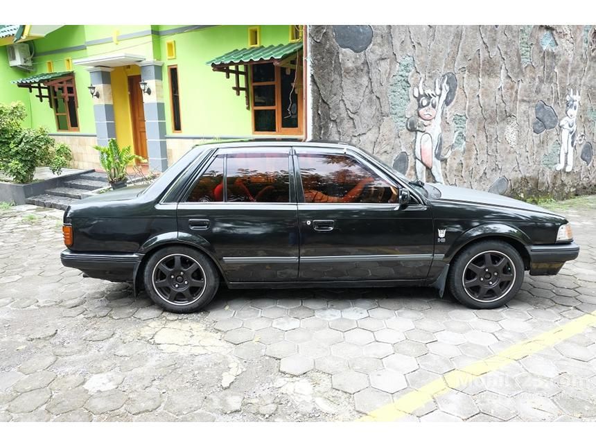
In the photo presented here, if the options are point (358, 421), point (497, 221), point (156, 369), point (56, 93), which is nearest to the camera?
point (358, 421)

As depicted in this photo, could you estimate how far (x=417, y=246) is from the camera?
3857 mm

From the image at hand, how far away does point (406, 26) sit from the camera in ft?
24.7

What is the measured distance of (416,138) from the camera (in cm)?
800

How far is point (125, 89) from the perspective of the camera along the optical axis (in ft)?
39.9

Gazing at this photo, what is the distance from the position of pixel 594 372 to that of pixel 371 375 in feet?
5.07

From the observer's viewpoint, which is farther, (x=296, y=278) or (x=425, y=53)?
(x=425, y=53)

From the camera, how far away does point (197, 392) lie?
2807 millimetres

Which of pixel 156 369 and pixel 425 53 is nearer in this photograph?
pixel 156 369

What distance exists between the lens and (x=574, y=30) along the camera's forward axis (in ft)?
29.7

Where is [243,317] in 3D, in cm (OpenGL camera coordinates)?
(-49, -84, -387)

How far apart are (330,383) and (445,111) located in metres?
6.67

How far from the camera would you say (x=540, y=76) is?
880 cm

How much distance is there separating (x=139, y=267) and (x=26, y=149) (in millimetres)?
7257

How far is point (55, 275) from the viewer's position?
16.8 ft

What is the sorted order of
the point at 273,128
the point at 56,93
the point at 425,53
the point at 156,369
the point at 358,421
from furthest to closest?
the point at 56,93, the point at 273,128, the point at 425,53, the point at 156,369, the point at 358,421

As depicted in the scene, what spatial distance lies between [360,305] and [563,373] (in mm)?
1695

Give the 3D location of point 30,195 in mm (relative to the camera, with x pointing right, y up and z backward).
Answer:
(-6129, 650, -9828)

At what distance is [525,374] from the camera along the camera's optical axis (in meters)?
2.95

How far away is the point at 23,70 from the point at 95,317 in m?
13.8

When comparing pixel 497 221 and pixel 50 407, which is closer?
pixel 50 407

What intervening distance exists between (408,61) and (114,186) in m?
6.47

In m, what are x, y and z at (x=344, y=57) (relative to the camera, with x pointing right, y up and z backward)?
(0.77, 2.80, -7.22)
